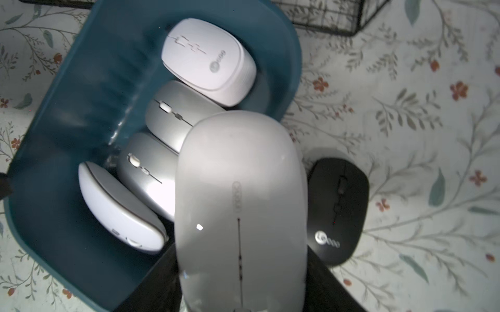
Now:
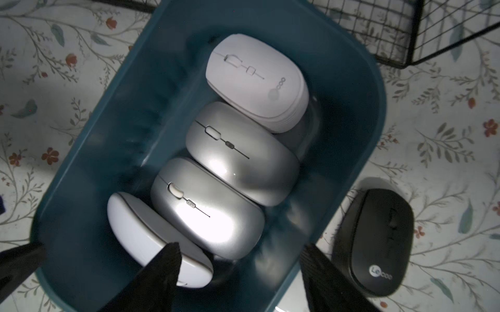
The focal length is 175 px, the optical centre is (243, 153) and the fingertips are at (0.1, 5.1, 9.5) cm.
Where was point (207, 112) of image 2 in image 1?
[162, 90]
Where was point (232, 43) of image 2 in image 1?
[182, 26]
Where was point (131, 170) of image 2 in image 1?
[102, 146]
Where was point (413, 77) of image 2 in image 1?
[366, 45]
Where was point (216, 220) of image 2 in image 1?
[167, 186]
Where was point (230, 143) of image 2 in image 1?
[178, 115]
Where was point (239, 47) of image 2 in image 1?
[187, 29]
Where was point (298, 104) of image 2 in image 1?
[239, 74]
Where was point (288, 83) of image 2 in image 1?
[228, 55]
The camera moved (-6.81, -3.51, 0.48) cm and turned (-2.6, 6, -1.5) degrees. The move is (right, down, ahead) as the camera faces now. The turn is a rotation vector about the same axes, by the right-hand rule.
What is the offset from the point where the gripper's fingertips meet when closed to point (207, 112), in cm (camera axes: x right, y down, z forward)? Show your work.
In image 1: (162, 90)
Lens distortion: small
Corrected for the turn = (162, 90) rotated by (2.6, -6, 1.5) degrees = (139, 74)
Parallax in x = 139 - 207 = -68 px
Pixels from centre = 139 - 243 = -104 px
Depth = (focal length * move right - pixels from centre * move ahead) / parallax = (175 * (-6.81) - (-104) * 0.48) / (-68) = (-1191.75 - (-49.92)) / (-68) = -1141.83 / (-68) = 16.8 cm
Right of the camera ~ -3.5 cm
Down from the camera ~ -3.7 cm
Offset = (right, down, depth) - fingertips = (-3.5, -3.7, 16.8) - (0.1, 5.1, 9.5) = (-3.6, -8.8, 7.3) cm
If I closed now, would that point be between the fingertips? no
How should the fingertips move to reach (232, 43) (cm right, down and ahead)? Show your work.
In image 1: (182, 26)
Lens distortion: small
Corrected for the turn = (182, 26) rotated by (2.6, -6, 1.5) degrees = (162, 6)
Parallax in x = 162 - 232 = -70 px
Pixels from centre = 162 - 243 = -81 px
Depth = (focal length * move right - pixels from centre * move ahead) / parallax = (175 * (-6.81) - (-81) * 0.48) / (-70) = (-1191.75 - (-38.88)) / (-70) = -1152.87 / (-70) = 16.5 cm
Right of the camera ~ -1.1 cm
Down from the camera ~ -9.8 cm
Offset = (right, down, depth) - fingertips = (-1.1, -9.8, 16.5) - (0.1, 5.1, 9.5) = (-1.2, -14.9, 7.0) cm
If I closed now, would that point be between the fingertips? no
